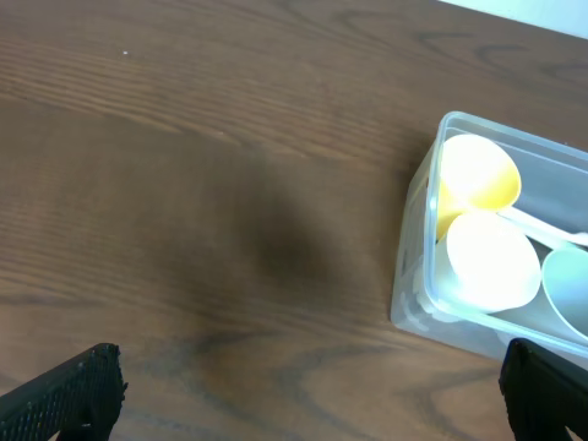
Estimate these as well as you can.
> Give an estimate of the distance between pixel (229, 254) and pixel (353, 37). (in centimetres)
About 34.7 cm.
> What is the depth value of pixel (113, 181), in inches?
About 14.5 in.
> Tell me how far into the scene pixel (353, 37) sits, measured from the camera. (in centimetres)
About 52.3 cm.
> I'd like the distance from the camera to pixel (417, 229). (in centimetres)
About 32.2 cm.
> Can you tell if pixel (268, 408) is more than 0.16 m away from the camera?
Yes.
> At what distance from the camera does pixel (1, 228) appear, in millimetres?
About 331 mm.
